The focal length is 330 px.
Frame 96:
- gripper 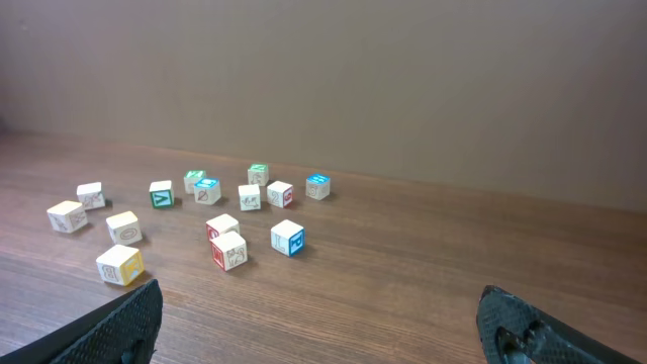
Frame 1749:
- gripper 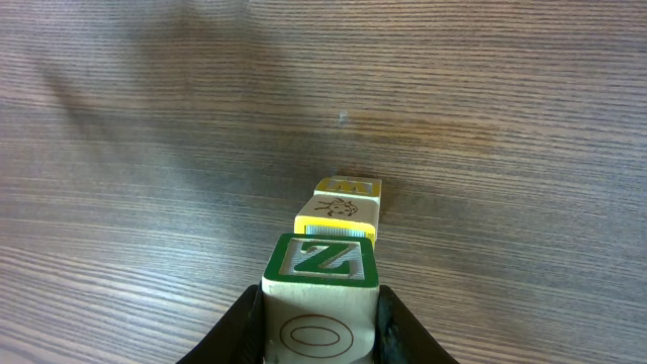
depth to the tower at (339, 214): 12.2 cm
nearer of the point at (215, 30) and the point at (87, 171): The point at (215, 30)
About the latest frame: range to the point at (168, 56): 21.1 cm
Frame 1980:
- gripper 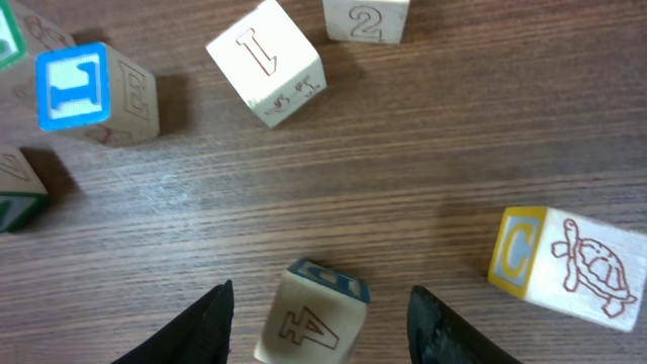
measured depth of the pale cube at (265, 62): 11.5 cm
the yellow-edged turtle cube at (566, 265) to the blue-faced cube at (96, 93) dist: 16.8 cm
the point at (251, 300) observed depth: 13.7 cm
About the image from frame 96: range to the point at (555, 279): 37.7 cm
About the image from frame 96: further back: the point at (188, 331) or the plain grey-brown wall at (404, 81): The plain grey-brown wall at (404, 81)
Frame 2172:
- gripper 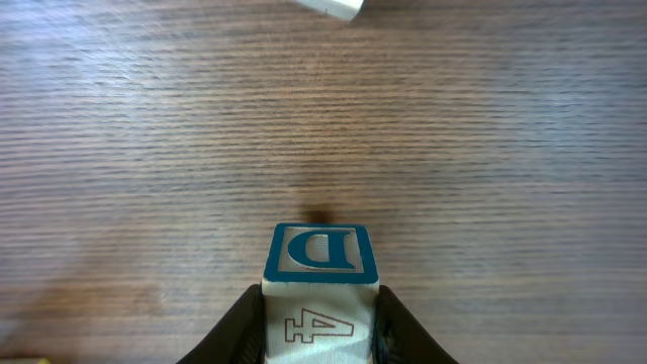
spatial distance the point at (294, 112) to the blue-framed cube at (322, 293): 5.7 cm
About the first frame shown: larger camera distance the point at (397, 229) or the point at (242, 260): The point at (397, 229)
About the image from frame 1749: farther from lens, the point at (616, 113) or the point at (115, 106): The point at (115, 106)
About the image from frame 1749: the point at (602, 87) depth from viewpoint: 16.9 cm
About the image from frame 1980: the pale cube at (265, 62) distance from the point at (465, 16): 8.8 cm
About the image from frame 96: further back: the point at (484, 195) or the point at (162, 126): The point at (162, 126)
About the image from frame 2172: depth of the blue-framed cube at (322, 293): 8.2 cm
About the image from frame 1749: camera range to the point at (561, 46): 16.8 cm
